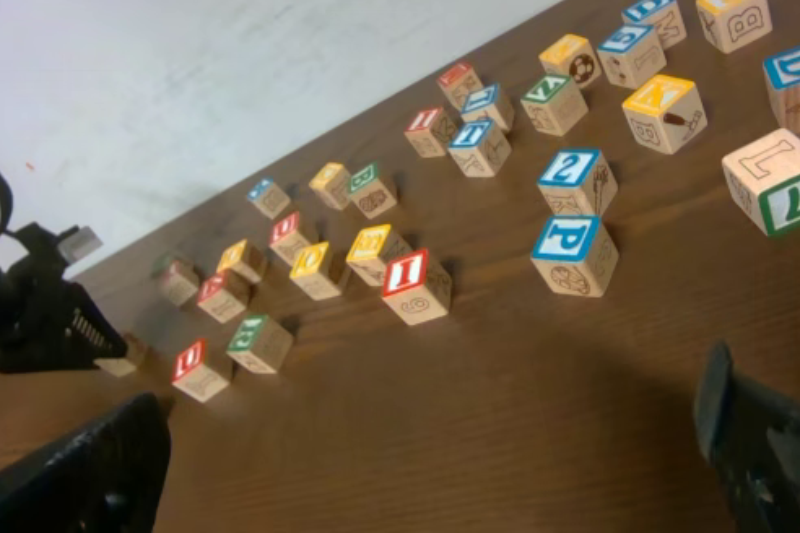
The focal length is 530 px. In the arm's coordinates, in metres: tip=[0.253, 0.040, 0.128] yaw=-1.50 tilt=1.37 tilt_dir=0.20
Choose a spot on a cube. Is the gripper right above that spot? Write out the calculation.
Cube: at (576, 251)
Going straight down, the gripper lands: below the picture
Offset right in the picture ≈ 0.019 m
Offset up in the picture ≈ 0.146 m
Picture right, in the arm's axes = (cos(yaw), sin(yaw)) = (cos(-1.50), sin(-1.50)) = (0.071, -0.997)
Picture up, in the arm's axes = (-sin(yaw), cos(yaw)) = (0.997, 0.071)
Move = offset right · picture right + offset up · picture up = 0.019 · (0.071, -0.997) + 0.146 · (0.997, 0.071) = (0.147, -0.009) m
New position = tip + move = (0.253, 0.040) + (0.147, -0.009) = (0.400, 0.031) m
Length of the move = √(0.147² + (-0.009)²) = 0.147 m
Lined up (within 0.02 m)? 0.147 ≥ 0.02, so no
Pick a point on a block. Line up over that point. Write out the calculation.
Block: at (778, 173)
Going straight down, the gripper lands: below the picture
Offset right in the picture ≈ 0.110 m
Offset up in the picture ≈ 0.142 m
Picture right, in the arm's axes = (cos(yaw), sin(yaw)) = (cos(-1.50), sin(-1.50)) = (0.071, -0.997)
Picture up, in the arm's axes = (-sin(yaw), cos(yaw)) = (0.997, 0.071)
Move = offset right · picture right + offset up · picture up = 0.110 · (0.071, -0.997) + 0.142 · (0.997, 0.071) = (0.149, -0.100) m
New position = tip + move = (0.253, 0.040) + (0.149, -0.100) = (0.402, -0.060) m
Length of the move = √(0.149² + (-0.100)²) = 0.179 m
Lined up before the move (within 0.02 m)? 0.179 ≥ 0.02, so no
